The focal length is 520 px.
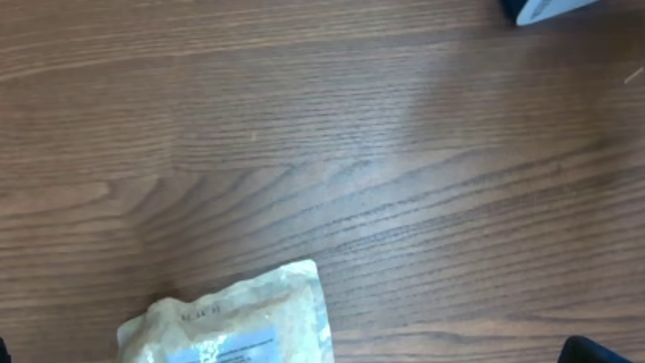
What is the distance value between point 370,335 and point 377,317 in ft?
0.043

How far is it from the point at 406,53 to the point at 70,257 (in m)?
0.283

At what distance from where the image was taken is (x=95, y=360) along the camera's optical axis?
33.8 centimetres

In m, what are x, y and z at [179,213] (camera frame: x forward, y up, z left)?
(0.356, -0.022, 0.101)

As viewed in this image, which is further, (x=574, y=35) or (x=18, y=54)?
(x=574, y=35)

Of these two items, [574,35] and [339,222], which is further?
[574,35]

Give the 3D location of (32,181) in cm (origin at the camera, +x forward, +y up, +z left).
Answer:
(34.8, 0.0, 20.7)

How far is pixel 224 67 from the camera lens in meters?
0.373

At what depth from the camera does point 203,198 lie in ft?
1.179

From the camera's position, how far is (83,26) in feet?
1.202

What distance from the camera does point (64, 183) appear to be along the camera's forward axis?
1.150ft

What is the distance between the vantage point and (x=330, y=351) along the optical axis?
351 millimetres

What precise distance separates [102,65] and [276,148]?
14.2 cm

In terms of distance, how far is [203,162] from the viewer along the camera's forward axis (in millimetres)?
362

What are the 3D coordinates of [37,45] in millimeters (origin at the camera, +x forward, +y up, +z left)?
(361, 101, 211)

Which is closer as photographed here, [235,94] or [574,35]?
[235,94]

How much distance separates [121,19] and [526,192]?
32.2 centimetres

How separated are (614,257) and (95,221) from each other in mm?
368

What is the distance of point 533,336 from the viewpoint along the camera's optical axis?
37.0cm

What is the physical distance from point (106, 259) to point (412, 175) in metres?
0.224

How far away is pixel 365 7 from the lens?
0.389 metres
